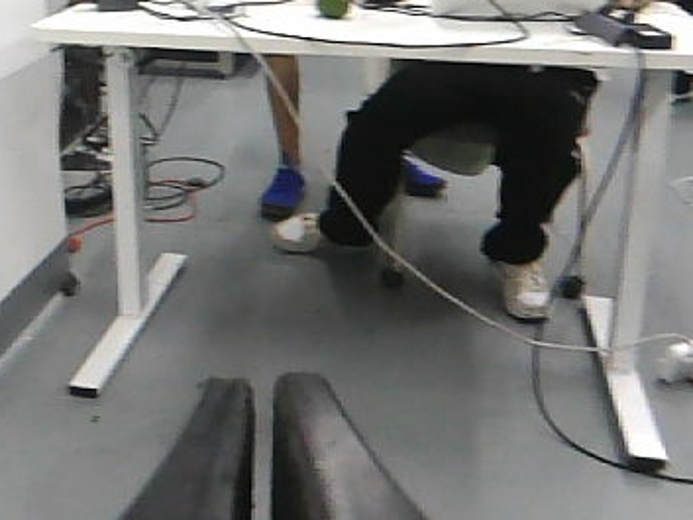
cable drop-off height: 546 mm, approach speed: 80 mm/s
Distance of the spot at (8, 279) from the lens? Tell me briefly. Answer: 7 feet.
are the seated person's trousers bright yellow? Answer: No, they're black.
How far back from the lens is the white desk located at (395, 32)? Answer in a sentence. Answer: I'd estimate 6 feet.
Which one is more distant from the lens: the spot at (112, 450) or the spot at (531, 110)? Tell me briefly. Answer: The spot at (531, 110).
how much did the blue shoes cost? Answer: Can't tell from a photo.
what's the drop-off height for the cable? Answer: The cable drop-off height is 546 mm.
From the camera, how far is the spot at (250, 269)? Tell me briefly. Answer: About 8 feet.
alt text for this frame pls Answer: Gripper view under a desk, with cables hanging down and people's legs behind it.
